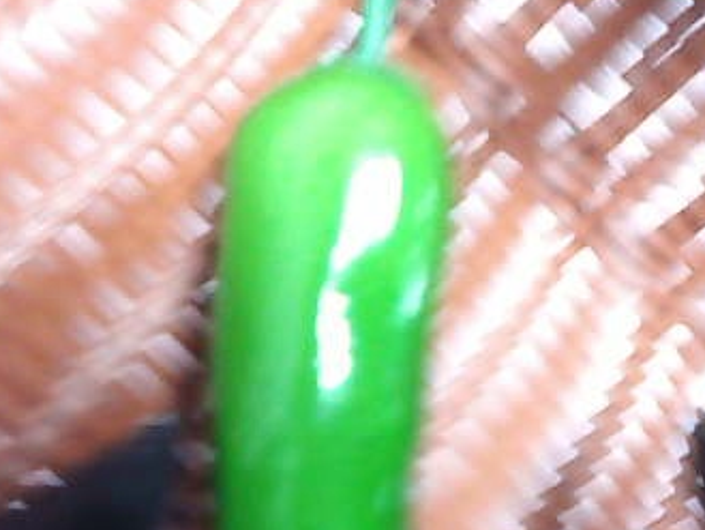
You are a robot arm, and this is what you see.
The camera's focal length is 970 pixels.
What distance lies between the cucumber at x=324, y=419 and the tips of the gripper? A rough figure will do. 2 centimetres
